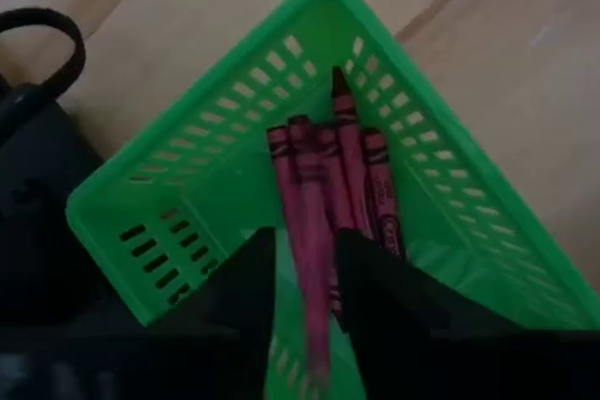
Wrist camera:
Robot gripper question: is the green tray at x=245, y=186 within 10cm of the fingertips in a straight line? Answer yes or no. yes
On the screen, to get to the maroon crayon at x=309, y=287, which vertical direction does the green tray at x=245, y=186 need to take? down
